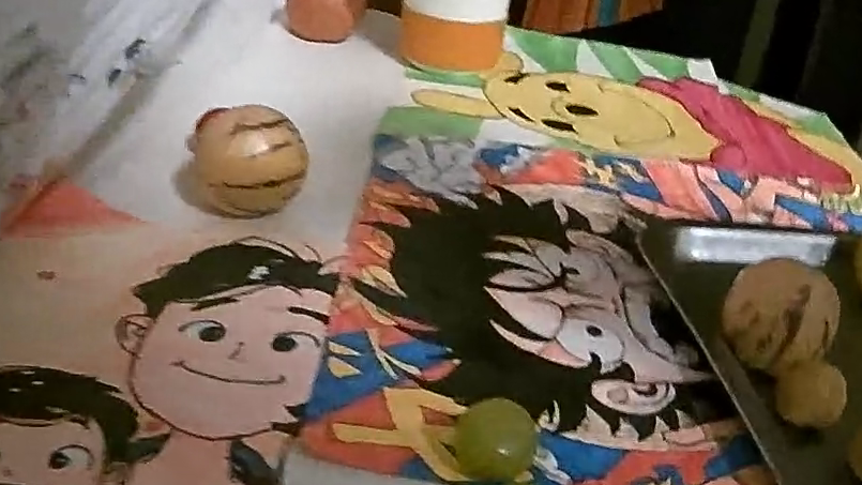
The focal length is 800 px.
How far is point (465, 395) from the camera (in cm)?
28.7
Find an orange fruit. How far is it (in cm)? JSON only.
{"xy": [326, 4], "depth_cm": 59.4}
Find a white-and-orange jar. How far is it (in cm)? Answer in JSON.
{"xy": [459, 10], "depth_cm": 55.6}
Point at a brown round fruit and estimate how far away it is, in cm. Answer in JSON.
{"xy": [781, 313], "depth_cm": 29.7}
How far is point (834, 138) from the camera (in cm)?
61.3
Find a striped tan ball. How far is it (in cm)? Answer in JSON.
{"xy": [248, 160], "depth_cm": 34.9}
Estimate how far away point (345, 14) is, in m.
0.602
